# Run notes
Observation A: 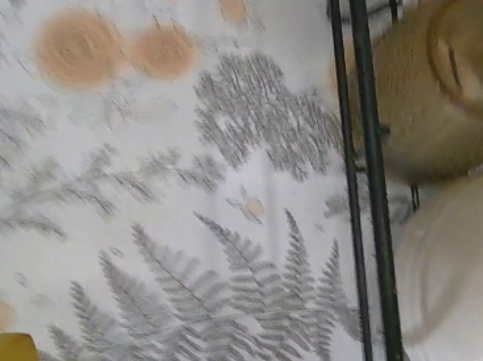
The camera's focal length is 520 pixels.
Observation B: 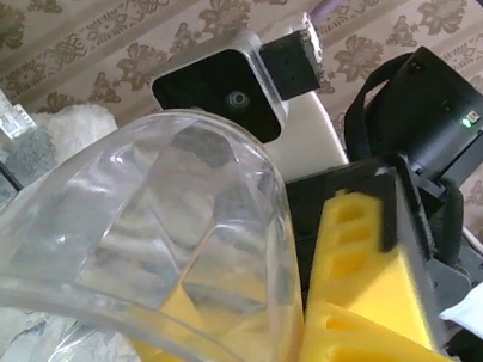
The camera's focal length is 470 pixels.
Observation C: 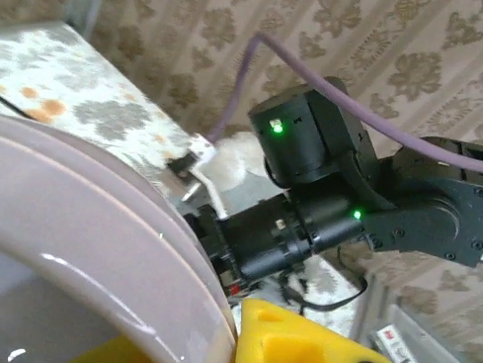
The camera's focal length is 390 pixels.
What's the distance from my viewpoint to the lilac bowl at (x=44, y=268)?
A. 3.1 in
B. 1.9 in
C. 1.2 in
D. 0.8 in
B
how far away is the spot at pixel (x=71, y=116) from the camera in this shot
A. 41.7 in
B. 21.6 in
B
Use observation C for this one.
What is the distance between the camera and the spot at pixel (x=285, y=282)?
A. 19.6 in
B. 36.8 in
A
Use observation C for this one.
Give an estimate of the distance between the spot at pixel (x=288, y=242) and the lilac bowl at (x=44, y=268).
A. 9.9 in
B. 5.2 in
A
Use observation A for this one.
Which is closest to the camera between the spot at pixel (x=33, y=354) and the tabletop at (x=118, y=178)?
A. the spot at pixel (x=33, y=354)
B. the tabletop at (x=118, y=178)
A
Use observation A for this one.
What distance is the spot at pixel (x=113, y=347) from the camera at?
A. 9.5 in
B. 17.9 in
A
